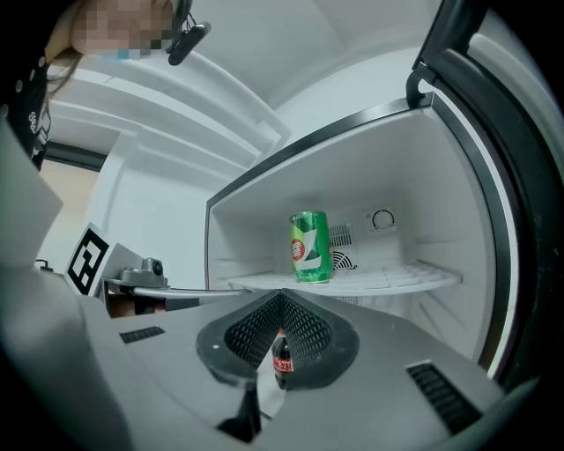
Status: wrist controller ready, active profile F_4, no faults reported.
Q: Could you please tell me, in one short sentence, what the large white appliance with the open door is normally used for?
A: It is normally used to keep food and drinks cold.
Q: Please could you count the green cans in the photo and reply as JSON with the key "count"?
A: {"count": 1}
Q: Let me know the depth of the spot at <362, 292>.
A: 117 millimetres.
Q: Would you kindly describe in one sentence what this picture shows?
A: A gripper faces an open, mostly empty white fridge with a green can on its shelf, while part of a person is visible at the upper left.
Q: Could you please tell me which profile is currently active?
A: F_4
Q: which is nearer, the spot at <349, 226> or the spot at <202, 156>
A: The spot at <349, 226>.
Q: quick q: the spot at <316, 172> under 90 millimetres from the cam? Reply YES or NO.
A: NO.
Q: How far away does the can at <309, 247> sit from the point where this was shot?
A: 191 millimetres.
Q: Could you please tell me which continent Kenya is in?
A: Africa
